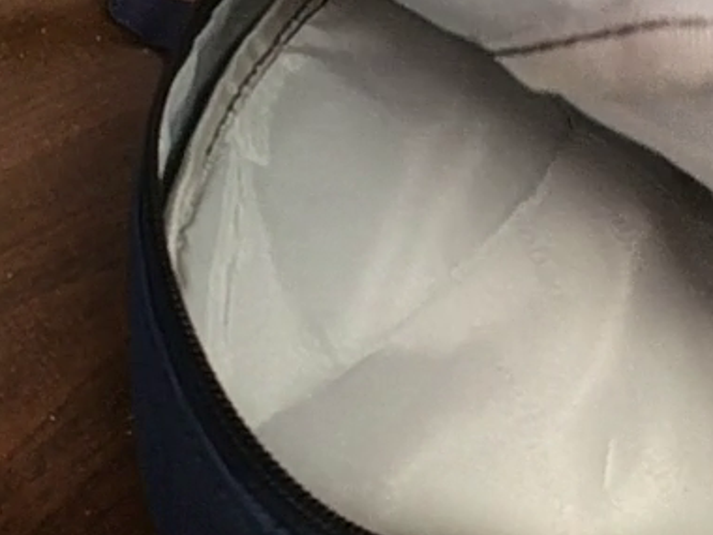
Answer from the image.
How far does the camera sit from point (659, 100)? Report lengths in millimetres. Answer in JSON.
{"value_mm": 97}
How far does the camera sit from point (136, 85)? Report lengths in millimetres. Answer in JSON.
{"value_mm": 188}
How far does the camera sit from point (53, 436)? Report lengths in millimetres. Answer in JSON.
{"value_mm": 138}
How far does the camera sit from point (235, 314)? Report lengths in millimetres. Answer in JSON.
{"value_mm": 140}
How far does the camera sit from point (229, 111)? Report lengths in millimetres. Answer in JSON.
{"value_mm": 149}
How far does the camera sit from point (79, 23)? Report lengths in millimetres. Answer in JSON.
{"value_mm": 191}
